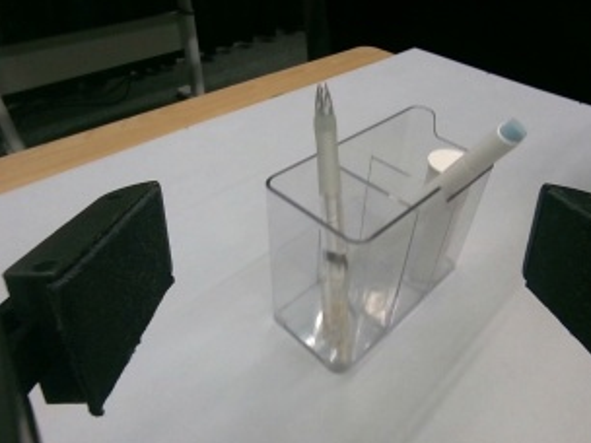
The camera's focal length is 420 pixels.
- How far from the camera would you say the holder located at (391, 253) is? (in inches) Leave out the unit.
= 7.7
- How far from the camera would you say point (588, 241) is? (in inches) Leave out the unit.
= 3.1
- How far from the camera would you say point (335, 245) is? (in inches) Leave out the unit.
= 7.0
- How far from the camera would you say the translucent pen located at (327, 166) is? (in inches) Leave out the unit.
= 8.5
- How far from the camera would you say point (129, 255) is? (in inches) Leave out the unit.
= 3.1
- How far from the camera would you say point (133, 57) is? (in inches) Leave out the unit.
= 67.5
